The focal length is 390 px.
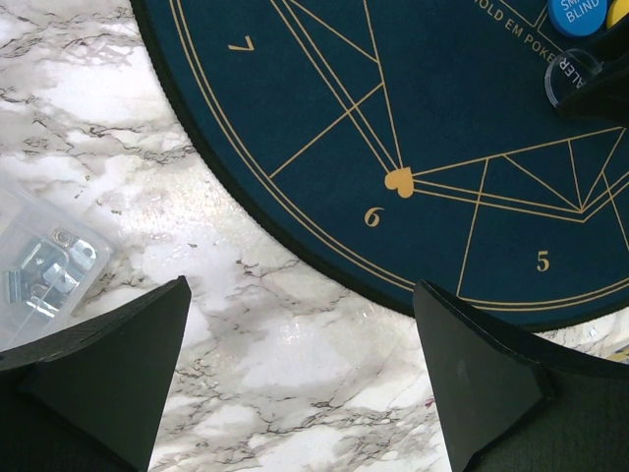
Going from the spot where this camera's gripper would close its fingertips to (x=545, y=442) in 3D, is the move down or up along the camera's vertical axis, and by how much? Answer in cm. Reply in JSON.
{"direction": "down", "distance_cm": 1.7}

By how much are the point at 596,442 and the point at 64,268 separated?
27.4cm

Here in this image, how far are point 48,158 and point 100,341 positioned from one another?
0.707 ft

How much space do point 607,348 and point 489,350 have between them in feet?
1.09

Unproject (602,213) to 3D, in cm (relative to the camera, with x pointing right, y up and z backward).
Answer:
(23.9, 2.3, -31.9)

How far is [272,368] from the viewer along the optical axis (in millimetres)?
279

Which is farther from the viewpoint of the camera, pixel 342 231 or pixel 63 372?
pixel 342 231

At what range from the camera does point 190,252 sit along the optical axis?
265 mm

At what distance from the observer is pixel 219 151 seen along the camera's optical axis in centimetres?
26.2

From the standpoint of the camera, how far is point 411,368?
0.980 ft

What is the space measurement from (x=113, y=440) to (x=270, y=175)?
200 millimetres

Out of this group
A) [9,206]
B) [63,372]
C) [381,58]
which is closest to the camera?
[63,372]

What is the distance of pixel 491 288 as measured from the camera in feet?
1.00

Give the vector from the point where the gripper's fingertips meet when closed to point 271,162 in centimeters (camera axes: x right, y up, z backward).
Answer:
(-2.5, 7.3, -12.0)

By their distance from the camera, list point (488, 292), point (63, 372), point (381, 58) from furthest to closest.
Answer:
point (488, 292), point (381, 58), point (63, 372)

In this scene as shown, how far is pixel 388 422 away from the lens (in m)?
0.30

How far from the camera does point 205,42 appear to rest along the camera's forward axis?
25.7 centimetres

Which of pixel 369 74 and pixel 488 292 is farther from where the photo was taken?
pixel 488 292

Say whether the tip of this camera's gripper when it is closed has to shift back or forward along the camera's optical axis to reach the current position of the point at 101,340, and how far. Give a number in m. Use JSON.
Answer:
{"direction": "back", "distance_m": 0.061}

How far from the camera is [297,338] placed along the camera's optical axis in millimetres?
281

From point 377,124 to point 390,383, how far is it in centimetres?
19.6

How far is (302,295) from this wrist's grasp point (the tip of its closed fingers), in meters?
0.13

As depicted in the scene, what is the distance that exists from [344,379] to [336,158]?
164 mm

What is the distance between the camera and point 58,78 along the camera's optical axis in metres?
0.25

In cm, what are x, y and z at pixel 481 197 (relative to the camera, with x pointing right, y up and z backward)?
(12.7, 3.4, -29.9)

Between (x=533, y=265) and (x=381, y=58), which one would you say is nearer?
(x=381, y=58)

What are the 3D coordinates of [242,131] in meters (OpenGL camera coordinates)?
(-0.052, 0.075, -0.264)
